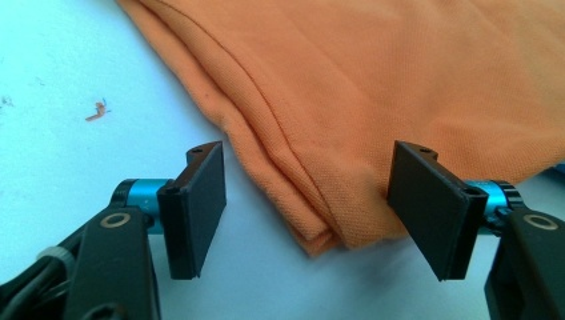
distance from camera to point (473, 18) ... 18.0 centimetres
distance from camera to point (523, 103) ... 14.0 centimetres
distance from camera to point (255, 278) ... 9.3 centimetres
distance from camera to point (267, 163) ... 10.7 centimetres
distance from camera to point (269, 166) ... 10.8 centimetres
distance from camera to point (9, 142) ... 11.1 centimetres
